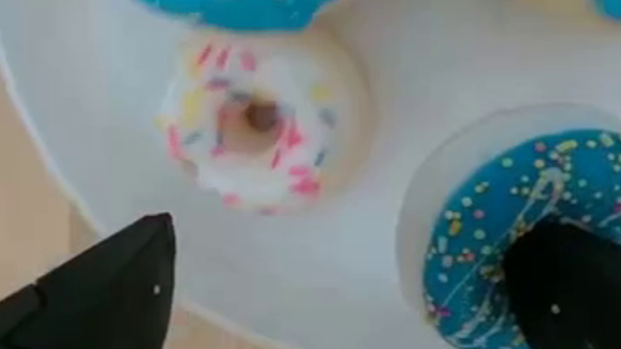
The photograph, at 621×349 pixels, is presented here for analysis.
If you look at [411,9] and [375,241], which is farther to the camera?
[375,241]

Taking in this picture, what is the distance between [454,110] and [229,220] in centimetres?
6.4

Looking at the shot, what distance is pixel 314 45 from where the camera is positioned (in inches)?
4.76

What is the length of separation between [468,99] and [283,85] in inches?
1.96

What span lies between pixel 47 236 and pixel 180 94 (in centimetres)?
8.4

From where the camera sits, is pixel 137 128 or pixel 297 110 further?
pixel 137 128

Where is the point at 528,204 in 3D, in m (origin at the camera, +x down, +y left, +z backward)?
(0.005, -0.034, -0.094)

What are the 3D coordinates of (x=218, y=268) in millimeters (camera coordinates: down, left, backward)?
(24, 24, -152)

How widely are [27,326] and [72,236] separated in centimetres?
12.0

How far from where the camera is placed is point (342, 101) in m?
0.125

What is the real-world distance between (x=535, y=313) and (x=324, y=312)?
69mm

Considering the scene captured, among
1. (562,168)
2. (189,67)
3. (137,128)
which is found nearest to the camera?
(562,168)

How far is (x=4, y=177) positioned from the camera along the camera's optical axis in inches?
6.74

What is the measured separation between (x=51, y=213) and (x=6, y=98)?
0.122ft

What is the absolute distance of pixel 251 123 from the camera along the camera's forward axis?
130 millimetres

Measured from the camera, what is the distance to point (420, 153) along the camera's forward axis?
0.491 feet

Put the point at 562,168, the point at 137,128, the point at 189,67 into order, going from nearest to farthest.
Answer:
1. the point at 562,168
2. the point at 189,67
3. the point at 137,128

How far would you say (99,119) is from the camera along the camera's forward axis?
5.45 inches

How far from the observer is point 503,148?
0.298ft

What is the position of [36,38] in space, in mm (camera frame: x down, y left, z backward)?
(-31, 63, -128)

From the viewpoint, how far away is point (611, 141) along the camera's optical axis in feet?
0.302

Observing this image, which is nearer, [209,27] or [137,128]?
[209,27]

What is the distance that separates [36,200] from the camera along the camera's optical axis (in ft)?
0.568
